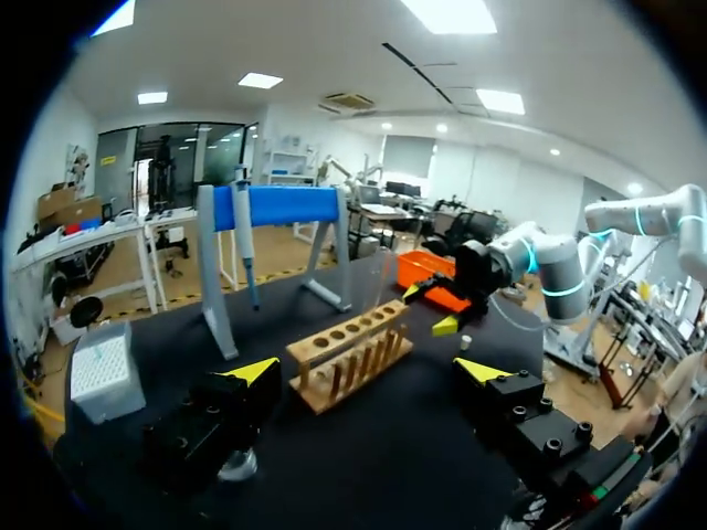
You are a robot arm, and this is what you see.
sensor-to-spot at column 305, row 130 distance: 14 feet
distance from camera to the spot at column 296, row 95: 11 feet
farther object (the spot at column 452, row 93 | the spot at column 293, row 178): the spot at column 293, row 178
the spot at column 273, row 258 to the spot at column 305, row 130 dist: 11 feet
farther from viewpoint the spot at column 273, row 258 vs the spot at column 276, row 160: the spot at column 276, row 160
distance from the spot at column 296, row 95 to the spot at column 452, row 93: 9 feet
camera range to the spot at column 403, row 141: 18 feet
